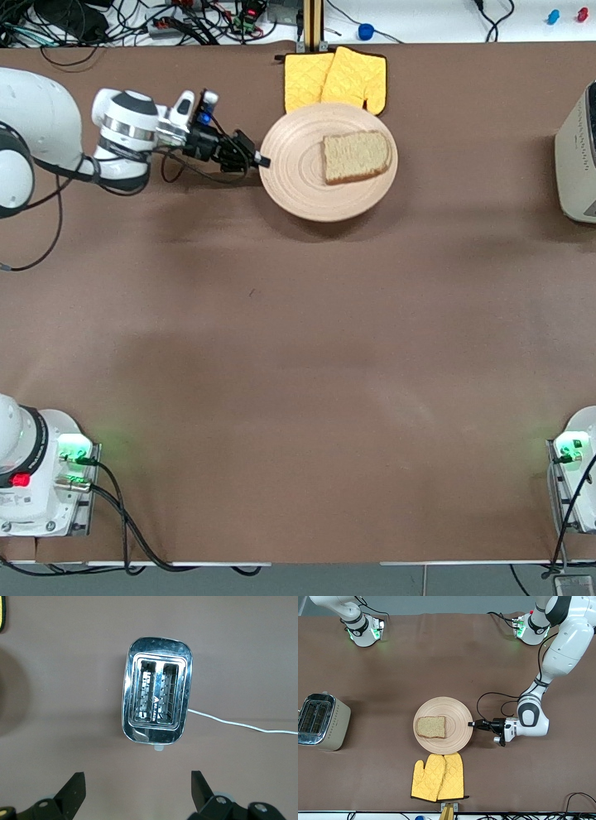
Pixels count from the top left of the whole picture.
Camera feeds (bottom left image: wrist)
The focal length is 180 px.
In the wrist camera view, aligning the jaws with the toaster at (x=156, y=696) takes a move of 28 millimetres to the right and 58 millimetres up.
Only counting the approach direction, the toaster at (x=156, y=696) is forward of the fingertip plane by 258 millimetres.
